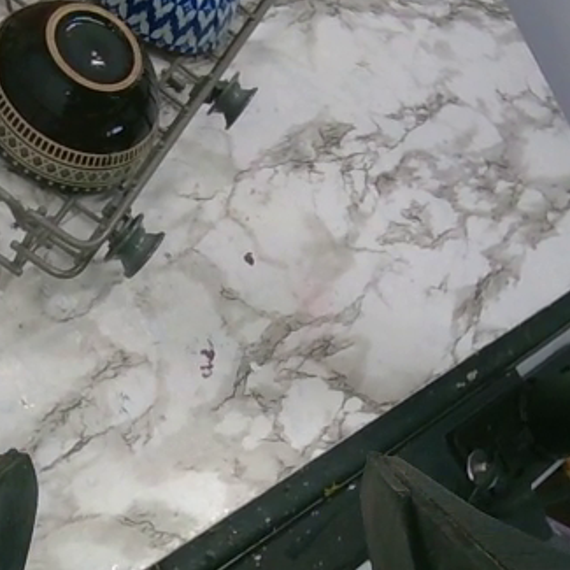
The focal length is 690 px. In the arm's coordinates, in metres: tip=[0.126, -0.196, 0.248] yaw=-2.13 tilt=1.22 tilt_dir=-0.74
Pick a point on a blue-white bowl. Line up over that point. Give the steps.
Blue-white bowl: at (178, 0)
Spot straight below the gripper: (2, 546)
Gap right in the image ~ 0.067 m
Gap up in the image ~ 0.343 m
Image right, in the arm's axes = (cos(yaw), sin(yaw)) = (cos(-2.13), sin(-2.13)) = (-0.531, -0.848)
Image up, in the arm's axes = (-sin(yaw), cos(yaw)) = (0.848, -0.531)
Move = gap right * image right + gap up * image up = 0.067 * (-0.531, -0.848) + 0.343 * (0.848, -0.531) = (0.255, -0.239) m
Target = tip + move = (0.126, -0.196) + (0.255, -0.239) = (0.381, -0.435) m
Distance to move = sqrt(0.255**2 + (-0.239)**2) = 0.349 m
Lined up to begin with (within 0.02 m)? 0.349 >= 0.02, so no
